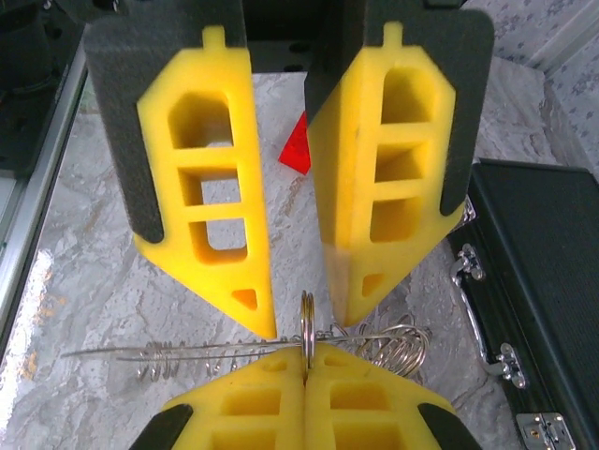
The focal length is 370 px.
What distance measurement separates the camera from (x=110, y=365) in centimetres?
24.1

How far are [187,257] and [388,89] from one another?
2.05 inches

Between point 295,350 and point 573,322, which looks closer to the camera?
point 295,350

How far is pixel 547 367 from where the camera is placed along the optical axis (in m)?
0.284

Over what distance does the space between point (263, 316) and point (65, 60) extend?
368 millimetres

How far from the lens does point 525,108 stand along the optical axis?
1.922 ft

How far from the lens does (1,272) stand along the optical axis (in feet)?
0.804

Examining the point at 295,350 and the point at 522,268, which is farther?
the point at 522,268

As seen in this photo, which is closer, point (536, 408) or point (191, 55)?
point (191, 55)

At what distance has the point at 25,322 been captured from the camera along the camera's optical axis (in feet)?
0.774

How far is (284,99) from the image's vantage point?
1.342 ft

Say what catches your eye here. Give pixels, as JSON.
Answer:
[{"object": "keyring", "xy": [306, 323]}]

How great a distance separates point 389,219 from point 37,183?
0.298m

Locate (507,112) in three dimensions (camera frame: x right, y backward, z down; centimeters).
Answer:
(32.0, -56.0, -17.4)

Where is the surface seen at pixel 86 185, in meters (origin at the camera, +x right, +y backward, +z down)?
(-0.171, -0.290, -0.032)

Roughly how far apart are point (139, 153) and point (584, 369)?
358mm

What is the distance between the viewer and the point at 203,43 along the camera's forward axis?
0.197 ft

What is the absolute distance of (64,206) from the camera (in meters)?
0.277
